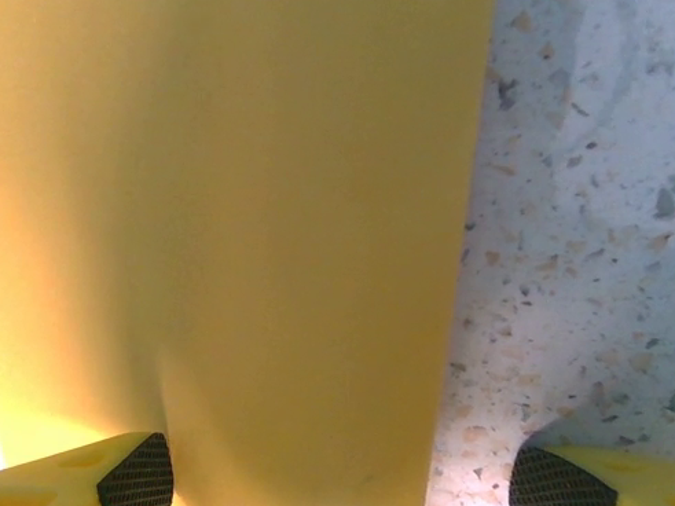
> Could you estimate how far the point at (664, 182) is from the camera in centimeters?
About 6.6 cm
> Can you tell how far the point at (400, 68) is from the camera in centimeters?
About 6.7 cm
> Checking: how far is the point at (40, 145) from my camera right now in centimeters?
About 8.0 cm
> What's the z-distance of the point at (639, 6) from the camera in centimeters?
About 6.0 cm
